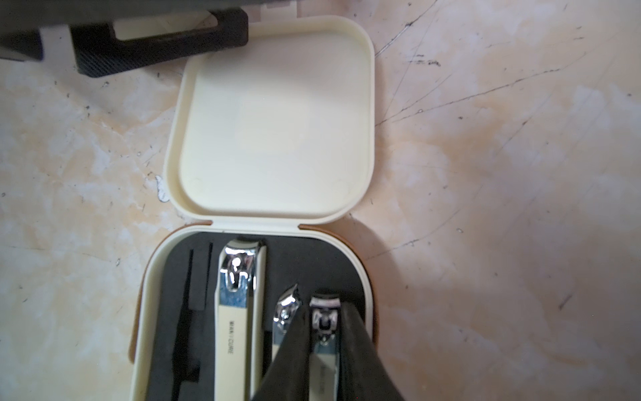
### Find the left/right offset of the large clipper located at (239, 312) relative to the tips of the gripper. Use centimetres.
Left: 3.8 centimetres

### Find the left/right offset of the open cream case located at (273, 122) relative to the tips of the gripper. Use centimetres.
Left: 2.7 centimetres

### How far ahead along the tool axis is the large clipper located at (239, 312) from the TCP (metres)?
Roughly 0.009 metres

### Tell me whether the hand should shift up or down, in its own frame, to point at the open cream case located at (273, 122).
Up

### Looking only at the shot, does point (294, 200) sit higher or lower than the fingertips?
Higher

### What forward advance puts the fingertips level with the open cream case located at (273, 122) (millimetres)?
Roughly 67 millimetres

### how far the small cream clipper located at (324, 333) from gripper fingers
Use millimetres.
Roughly 7 millimetres

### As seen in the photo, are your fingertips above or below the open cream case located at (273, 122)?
Below

